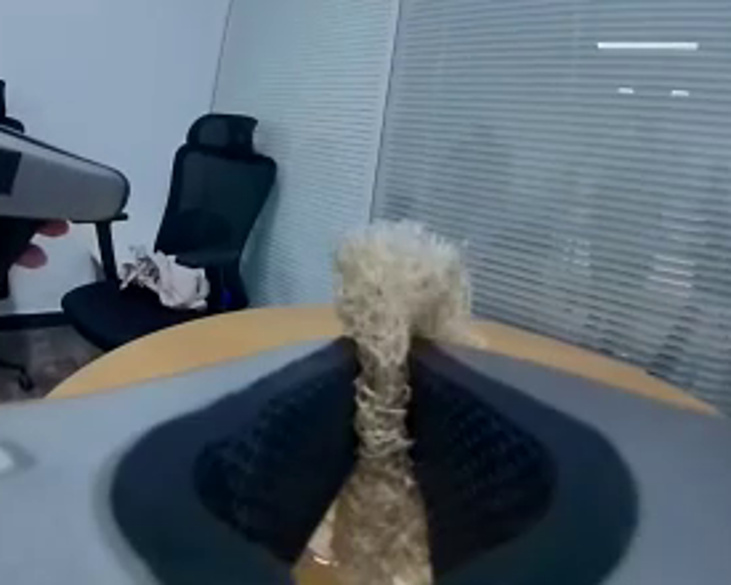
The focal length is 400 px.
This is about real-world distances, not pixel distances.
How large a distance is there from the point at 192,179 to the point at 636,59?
1.62m

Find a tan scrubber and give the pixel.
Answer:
[394, 275]

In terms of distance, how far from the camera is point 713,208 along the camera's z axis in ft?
2.12

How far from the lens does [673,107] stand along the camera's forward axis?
0.64m

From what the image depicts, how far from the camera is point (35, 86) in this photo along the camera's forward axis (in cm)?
132.6

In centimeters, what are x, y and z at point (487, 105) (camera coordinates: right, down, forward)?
(31.7, -46.2, 91.5)

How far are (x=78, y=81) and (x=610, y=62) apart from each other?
2064 millimetres

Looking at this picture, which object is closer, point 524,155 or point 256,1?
point 524,155

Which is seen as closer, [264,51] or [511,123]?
[511,123]

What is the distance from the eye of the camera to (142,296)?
57.29 inches

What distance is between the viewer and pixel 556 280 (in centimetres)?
90.3

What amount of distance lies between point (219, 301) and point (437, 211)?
2.774 feet

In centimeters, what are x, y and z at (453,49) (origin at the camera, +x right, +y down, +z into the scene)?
(24.3, -64.9, 93.5)

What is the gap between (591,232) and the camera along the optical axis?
0.82 metres

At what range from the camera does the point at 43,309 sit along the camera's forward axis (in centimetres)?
176.7

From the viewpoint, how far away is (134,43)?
4.972ft

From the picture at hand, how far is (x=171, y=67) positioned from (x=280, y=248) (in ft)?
3.67
